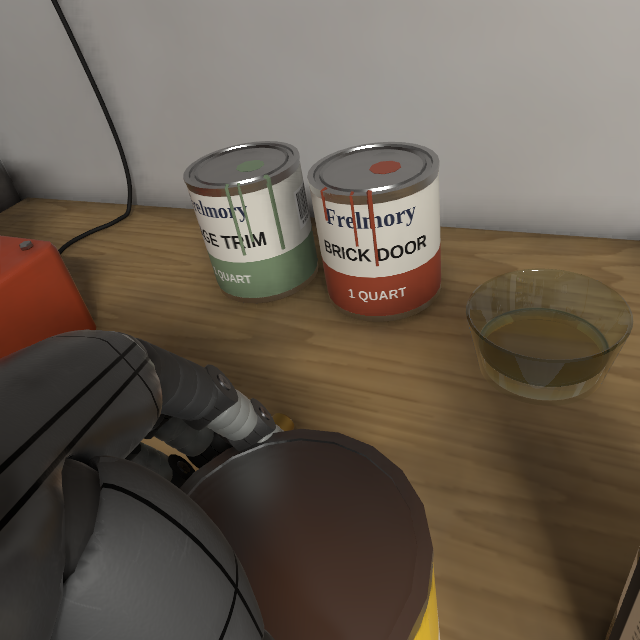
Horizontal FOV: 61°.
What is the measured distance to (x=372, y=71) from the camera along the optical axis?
0.536 m

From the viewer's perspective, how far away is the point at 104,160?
76.5cm

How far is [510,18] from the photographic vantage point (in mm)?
461

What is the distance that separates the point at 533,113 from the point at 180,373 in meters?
0.479

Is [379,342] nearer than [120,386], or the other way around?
[120,386]

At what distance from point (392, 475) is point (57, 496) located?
3.90 inches

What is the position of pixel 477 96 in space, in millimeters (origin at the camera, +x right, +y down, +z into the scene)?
(148, -209, 510)

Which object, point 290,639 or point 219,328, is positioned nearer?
point 290,639

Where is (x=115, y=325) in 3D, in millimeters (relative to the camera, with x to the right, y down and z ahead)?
(-206, 6, 548)

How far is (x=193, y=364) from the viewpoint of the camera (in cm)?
14.0

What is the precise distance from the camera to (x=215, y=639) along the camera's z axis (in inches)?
2.90

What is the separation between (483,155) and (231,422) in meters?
0.472

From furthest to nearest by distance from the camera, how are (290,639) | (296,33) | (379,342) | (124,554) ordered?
1. (296,33)
2. (379,342)
3. (290,639)
4. (124,554)

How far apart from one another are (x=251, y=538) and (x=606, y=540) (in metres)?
0.248

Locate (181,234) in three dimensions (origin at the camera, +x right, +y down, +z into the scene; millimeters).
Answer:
(-176, -109, 691)

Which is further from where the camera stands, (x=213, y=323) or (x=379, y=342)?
(x=213, y=323)

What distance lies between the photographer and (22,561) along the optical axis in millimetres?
56

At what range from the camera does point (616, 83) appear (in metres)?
0.458

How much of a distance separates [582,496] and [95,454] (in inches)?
12.65

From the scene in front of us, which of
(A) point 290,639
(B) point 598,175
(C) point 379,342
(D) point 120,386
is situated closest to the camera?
(D) point 120,386

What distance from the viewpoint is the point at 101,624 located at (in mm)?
66

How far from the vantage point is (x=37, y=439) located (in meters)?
0.068

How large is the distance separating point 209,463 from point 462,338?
330 mm
